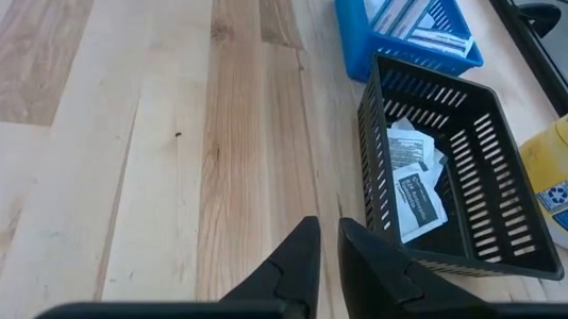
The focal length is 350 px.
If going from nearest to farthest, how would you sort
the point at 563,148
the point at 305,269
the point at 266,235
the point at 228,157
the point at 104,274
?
1. the point at 305,269
2. the point at 104,274
3. the point at 266,235
4. the point at 228,157
5. the point at 563,148

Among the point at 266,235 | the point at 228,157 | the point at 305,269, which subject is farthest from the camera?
the point at 228,157

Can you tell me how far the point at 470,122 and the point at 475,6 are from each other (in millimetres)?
301

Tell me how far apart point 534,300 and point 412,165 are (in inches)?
5.15

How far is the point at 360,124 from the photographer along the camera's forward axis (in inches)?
10.66

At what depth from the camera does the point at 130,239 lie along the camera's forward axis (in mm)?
183

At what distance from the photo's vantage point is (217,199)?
209 millimetres

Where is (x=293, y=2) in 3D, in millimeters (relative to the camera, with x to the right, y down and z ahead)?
(9, -156, 347)

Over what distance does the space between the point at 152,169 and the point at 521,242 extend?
0.23m

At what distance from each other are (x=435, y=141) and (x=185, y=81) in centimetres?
20.9

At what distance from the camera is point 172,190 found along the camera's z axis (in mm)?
204

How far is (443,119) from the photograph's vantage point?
288 millimetres

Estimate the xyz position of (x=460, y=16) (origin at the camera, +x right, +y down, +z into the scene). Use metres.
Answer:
(0.164, -0.133, 0.317)

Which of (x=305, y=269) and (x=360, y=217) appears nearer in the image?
(x=305, y=269)

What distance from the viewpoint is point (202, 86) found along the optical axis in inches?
10.01

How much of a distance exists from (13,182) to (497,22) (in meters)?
0.57

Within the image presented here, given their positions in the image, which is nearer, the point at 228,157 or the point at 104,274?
the point at 104,274

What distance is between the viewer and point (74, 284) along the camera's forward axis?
165mm

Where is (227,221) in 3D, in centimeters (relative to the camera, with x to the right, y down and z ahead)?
(-3.3, 3.7, 20.3)

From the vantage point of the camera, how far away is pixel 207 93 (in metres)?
0.25

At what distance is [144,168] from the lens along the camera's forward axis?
0.678 ft

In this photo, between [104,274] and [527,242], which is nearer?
[104,274]

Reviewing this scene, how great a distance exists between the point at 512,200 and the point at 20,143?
30.3 cm
